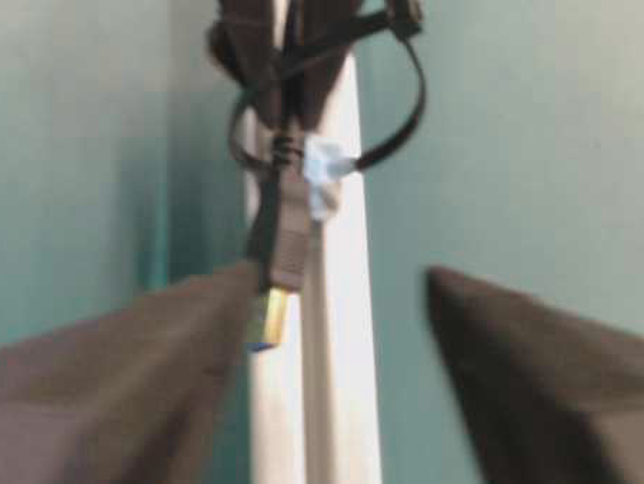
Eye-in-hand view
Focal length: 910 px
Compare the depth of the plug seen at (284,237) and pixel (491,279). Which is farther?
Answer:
Pixel (491,279)
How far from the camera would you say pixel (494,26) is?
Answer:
Approximately 297 millimeters
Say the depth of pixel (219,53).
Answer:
Approximately 205 millimeters
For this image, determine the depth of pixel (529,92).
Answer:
Approximately 289 millimeters
